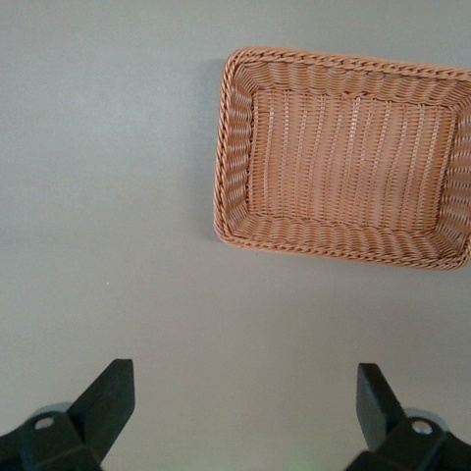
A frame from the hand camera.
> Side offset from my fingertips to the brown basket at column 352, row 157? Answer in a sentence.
The arm's lateral step to align the jaws with the brown basket at column 352, row 157 is 12.4 cm to the right.
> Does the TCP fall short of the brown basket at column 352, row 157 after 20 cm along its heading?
Yes.
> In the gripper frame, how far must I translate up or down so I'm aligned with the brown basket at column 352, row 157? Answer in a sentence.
In the eye-in-hand camera, the up/down gap between the gripper's aim and the brown basket at column 352, row 157 is 14.4 cm up.
